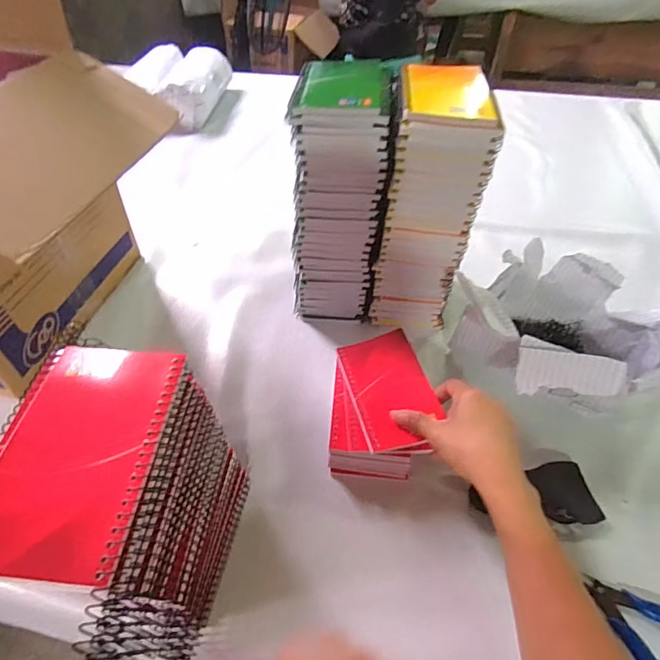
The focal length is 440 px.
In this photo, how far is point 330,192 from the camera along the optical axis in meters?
0.470

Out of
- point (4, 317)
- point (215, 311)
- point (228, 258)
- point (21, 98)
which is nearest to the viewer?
point (21, 98)

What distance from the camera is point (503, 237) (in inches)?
27.78

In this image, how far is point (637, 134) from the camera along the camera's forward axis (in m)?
0.924

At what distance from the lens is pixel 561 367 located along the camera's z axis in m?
0.437

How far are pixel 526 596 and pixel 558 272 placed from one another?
1.238 feet

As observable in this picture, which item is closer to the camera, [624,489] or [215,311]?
[624,489]

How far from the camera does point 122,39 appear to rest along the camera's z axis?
1.687m

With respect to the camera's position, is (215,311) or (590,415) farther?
(215,311)

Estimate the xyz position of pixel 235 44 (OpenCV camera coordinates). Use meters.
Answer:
(-0.339, -1.019, 1.531)

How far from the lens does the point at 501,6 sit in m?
1.906

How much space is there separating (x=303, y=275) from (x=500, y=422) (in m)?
0.284

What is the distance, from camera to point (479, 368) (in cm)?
54.7

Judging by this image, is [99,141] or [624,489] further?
[624,489]

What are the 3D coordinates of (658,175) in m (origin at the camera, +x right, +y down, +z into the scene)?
(0.586, -0.278, 0.823)

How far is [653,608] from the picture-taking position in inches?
15.23

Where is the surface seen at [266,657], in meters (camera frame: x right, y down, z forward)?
(-0.053, 0.265, 0.353)

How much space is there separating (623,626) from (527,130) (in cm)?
97.8

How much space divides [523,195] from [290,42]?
1.438 meters

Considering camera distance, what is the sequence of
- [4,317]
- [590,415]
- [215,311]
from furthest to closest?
1. [215,311]
2. [590,415]
3. [4,317]

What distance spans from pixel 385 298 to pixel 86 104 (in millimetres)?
394

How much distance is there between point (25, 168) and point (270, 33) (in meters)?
1.422

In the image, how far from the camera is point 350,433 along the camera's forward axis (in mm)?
443
